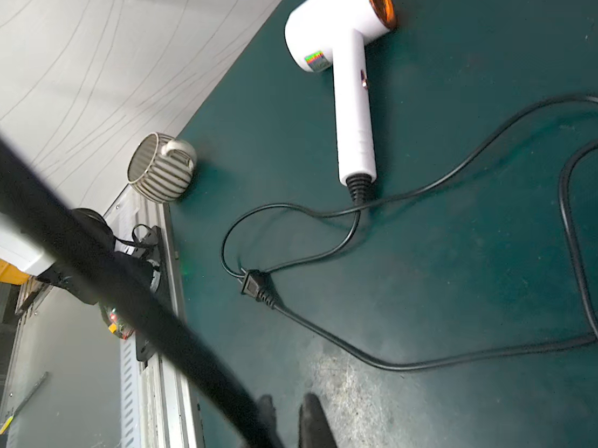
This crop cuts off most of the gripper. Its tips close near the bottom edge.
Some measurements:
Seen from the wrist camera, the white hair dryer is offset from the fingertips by 6.2 centimetres right.
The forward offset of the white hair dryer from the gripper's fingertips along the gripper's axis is 37.6 centimetres.
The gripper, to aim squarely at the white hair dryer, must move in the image up.
